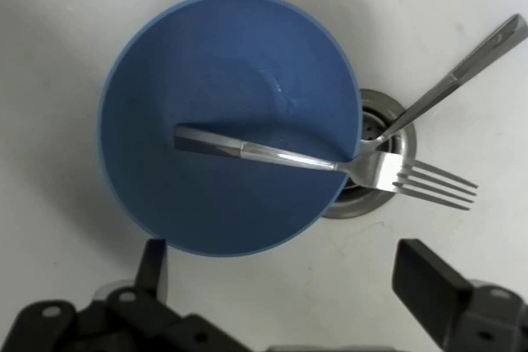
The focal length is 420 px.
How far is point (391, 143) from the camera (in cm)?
35.1
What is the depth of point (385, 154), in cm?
28.1
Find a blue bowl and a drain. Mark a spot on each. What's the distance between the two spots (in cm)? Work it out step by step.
Blue bowl: pixel (223, 89), depth ≈ 32.0 cm
Drain: pixel (349, 210), depth ≈ 37.2 cm
Difference in the image plane ≈ 14.7 cm
Depth difference = 37.2 - 32.0 = 5.2 cm
Straight-line distance = √(difference in the image plane² + depth difference²) = √(14.7² + 5.2²) = 15.6 cm
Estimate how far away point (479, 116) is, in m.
0.338
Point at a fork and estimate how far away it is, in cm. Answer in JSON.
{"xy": [303, 161], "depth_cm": 30.2}
